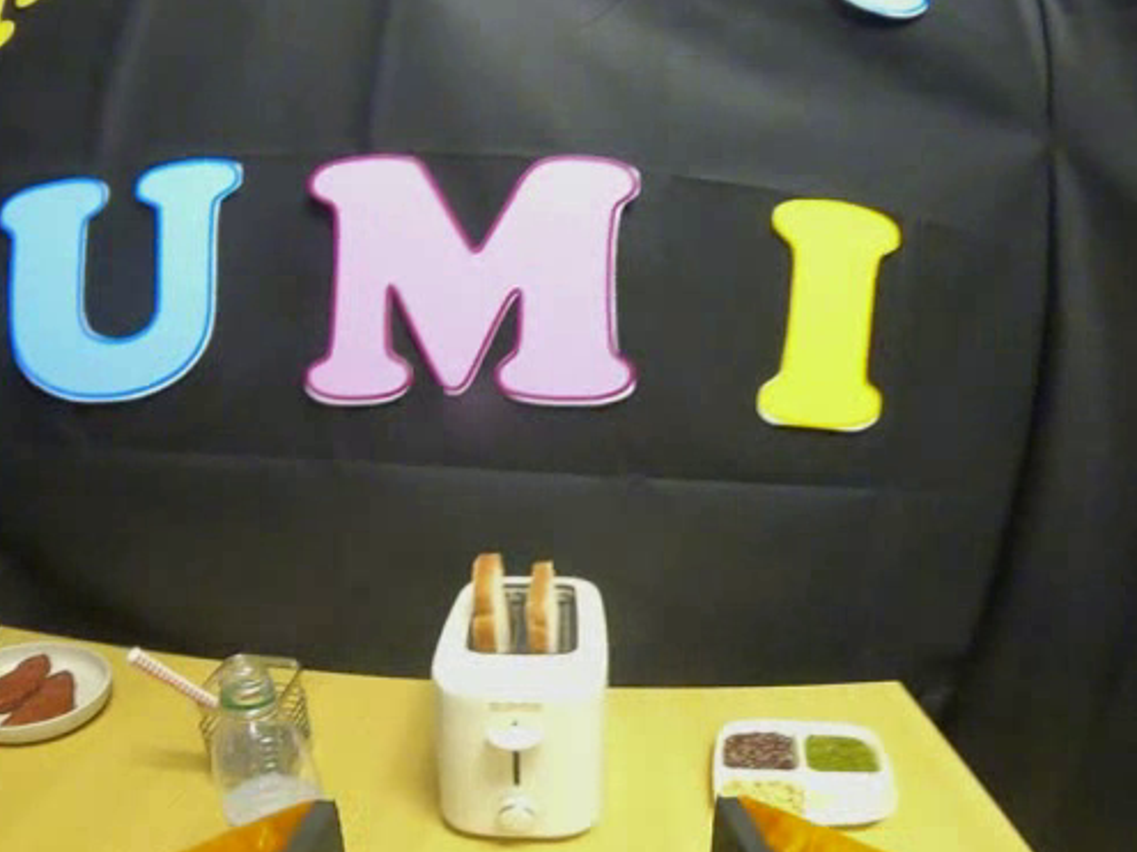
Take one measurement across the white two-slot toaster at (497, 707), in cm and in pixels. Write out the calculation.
Physical span: about 10.9 cm
Edge pixels: (439, 707), (605, 707)
Apparent span = 605 - 439 = 166 px
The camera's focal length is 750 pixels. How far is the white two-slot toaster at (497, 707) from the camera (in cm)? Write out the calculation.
Depth = focal length * physical span / apparent span = 750 * 10.9 / 166 = 49.2 cm
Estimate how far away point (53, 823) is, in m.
0.473
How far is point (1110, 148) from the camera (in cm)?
65.2
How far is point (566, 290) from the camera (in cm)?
75.5
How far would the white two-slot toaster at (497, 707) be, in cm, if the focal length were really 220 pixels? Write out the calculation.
Depth = focal length * physical span / apparent span = 220 * 10.9 / 166 = 14.4 cm
